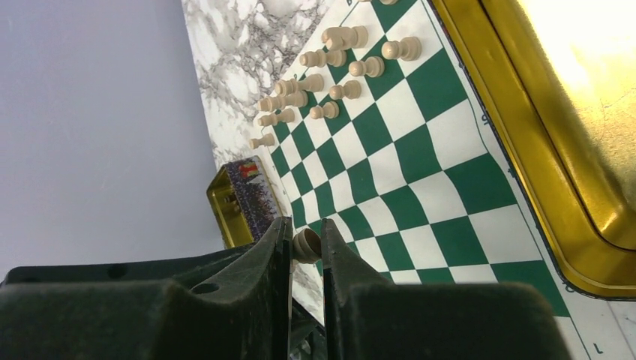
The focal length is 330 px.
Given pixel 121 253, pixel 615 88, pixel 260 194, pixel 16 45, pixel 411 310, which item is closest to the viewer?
pixel 411 310

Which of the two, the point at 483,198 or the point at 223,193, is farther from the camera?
the point at 223,193

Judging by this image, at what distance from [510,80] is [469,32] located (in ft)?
0.116

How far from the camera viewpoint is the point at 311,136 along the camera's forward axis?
0.364m

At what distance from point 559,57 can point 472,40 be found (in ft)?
0.151

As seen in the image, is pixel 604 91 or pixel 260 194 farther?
pixel 260 194

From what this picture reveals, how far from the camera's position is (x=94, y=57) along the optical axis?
57.8cm

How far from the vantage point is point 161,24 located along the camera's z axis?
24.62 inches

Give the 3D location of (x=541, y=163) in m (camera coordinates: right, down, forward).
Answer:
(0.110, -0.009, 0.159)

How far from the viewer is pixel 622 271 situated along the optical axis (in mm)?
141

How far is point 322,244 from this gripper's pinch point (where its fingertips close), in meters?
0.042

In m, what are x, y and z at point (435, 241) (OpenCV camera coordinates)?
(0.093, 0.048, 0.262)

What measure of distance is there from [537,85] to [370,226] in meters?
0.192

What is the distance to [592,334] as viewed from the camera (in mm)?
187

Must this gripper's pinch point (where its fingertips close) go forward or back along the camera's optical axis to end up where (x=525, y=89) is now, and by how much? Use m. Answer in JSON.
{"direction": "forward", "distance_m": 0.026}

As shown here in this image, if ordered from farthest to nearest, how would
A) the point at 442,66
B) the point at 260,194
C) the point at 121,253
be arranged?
the point at 121,253, the point at 260,194, the point at 442,66

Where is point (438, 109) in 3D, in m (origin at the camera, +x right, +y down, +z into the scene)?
(0.083, -0.051, 0.226)

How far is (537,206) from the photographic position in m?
0.142

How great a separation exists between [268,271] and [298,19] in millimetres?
305

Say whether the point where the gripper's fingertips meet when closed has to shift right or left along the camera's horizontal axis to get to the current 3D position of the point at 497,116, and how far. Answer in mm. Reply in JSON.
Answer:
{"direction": "right", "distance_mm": 86}

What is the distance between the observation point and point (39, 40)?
0.532 metres

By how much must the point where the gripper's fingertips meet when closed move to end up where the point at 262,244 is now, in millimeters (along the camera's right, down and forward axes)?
(-13, 1, -43)

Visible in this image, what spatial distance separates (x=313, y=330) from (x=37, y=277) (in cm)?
45.8

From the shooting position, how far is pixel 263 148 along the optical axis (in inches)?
18.75

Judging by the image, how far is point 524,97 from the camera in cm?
17.2

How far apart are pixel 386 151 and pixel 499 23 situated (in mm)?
126

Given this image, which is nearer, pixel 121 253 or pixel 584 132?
pixel 584 132
